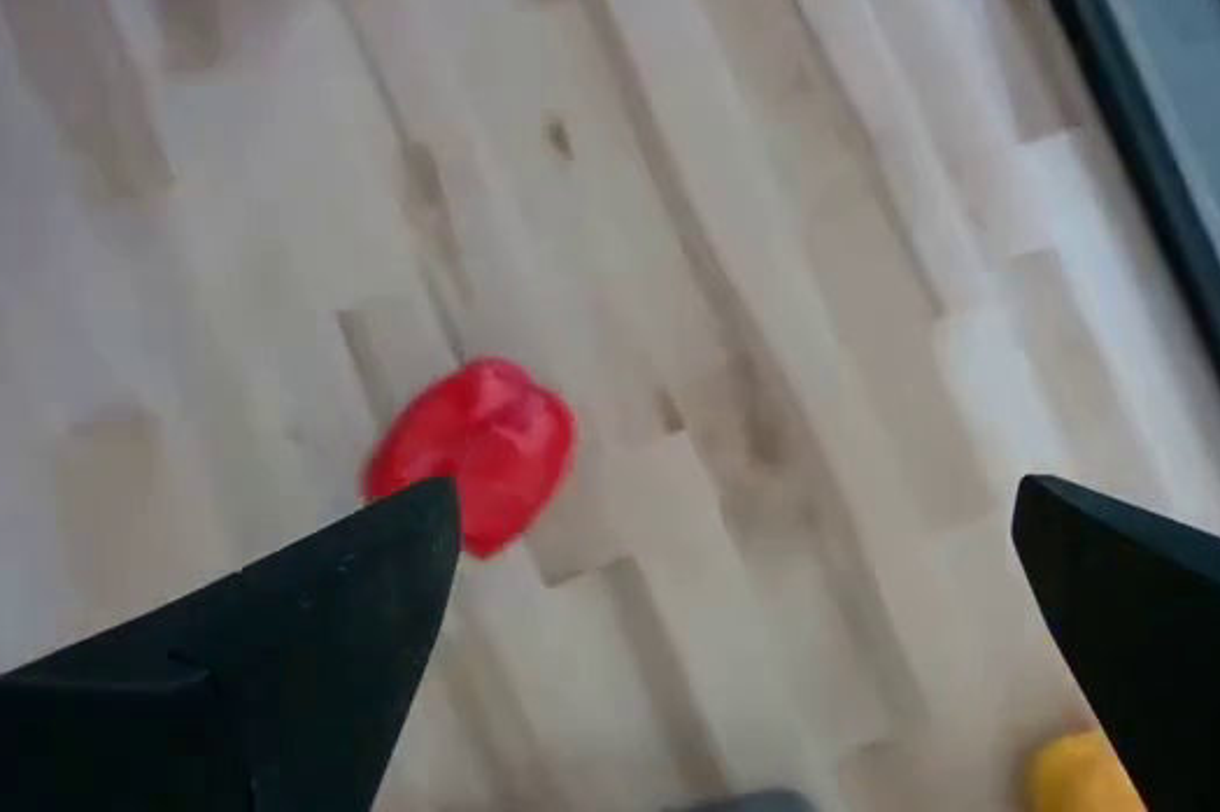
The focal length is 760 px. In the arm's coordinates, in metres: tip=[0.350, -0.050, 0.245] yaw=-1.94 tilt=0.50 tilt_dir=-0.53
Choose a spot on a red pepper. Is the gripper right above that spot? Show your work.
Red pepper: at (485, 429)
Spot straight below the gripper: (664, 507)
Error right in the image: about -0.073 m
Error up in the image: about 0.030 m
Image right, in the arm's axes = (cos(yaw), sin(yaw)) = (cos(-1.94), sin(-1.94)) = (-0.361, -0.933)
Image up, in the arm's axes = (-sin(yaw), cos(yaw)) = (0.933, -0.361)
Move = error right * image right + error up * image up = -0.073 * (-0.361, -0.933) + 0.030 * (0.933, -0.361) = (0.054, 0.057) m
Goal = tip + move = (0.350, -0.050) + (0.054, 0.057) = (0.404, 0.007) m
Distance to move = sqrt(0.054^2 + 0.057^2) = 0.079 m
Lined up (within 0.02 m)? 0.079 >= 0.02, so no
